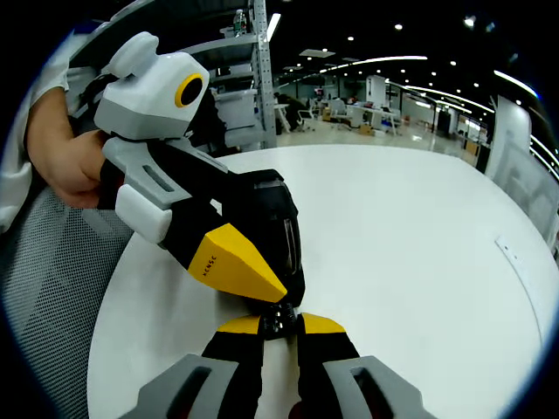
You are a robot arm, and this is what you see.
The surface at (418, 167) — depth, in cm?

37.9 cm

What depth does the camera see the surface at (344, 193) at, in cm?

28.3 cm

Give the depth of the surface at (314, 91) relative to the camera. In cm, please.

501.1 cm

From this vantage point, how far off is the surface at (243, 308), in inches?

5.7 in

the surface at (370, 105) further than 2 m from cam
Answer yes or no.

yes

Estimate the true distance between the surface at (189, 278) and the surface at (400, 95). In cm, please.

678.8 cm

